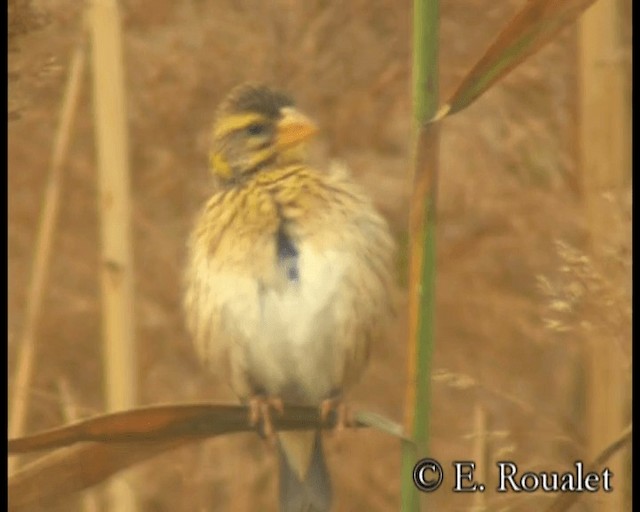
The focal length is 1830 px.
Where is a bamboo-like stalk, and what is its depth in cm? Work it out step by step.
Position in the image: (44, 247)
Endpoints: (8, 466), (83, 34)
Apparent size = √((83 - 8)² + (466 - 34)²) = 438 px
Real size ≈ 15.0 cm
Distance = focal length · real size / apparent size = 1830 · 15.0 / 438 = 62.7 cm
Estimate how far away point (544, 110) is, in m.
0.662
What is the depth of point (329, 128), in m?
0.635
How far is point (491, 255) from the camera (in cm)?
66.3
